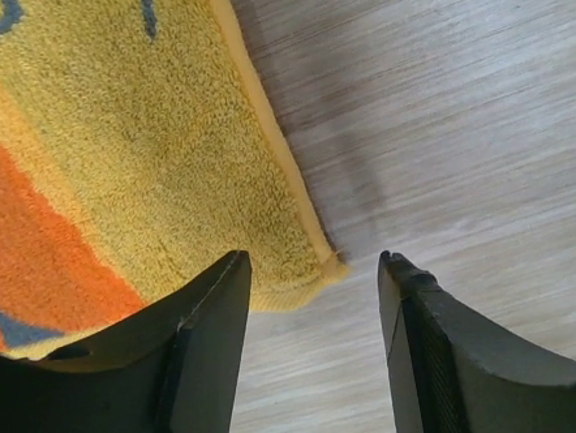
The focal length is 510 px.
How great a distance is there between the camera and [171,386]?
0.255ft

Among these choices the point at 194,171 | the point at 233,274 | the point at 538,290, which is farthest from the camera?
the point at 538,290

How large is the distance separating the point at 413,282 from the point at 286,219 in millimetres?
49

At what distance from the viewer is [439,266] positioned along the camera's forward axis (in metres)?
0.165

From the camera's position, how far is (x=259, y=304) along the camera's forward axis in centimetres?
17.2

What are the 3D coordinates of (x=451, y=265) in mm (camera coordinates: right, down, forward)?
(54, 16, 165)

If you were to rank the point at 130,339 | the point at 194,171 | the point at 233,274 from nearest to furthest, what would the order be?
the point at 130,339, the point at 233,274, the point at 194,171

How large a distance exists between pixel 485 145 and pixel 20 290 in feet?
0.505

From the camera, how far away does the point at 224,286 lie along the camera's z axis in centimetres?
11.7

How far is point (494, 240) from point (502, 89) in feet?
0.163

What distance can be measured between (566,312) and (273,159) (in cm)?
11.6

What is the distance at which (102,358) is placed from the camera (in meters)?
0.074

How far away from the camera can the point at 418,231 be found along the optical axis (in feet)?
0.521

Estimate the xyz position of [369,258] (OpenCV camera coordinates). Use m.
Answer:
(0.027, 0.014, 0.165)

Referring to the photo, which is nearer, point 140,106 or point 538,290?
point 140,106

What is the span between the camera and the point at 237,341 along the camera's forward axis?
133mm

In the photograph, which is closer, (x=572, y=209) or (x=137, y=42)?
(x=137, y=42)

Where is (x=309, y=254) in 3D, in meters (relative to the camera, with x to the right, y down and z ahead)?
(0.007, 0.012, 0.159)

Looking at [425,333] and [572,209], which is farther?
[572,209]

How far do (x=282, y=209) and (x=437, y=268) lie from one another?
2.20 inches

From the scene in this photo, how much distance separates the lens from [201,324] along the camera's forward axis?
0.094 meters

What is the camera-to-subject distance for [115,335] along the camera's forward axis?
0.286 ft

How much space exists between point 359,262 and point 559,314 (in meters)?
0.075
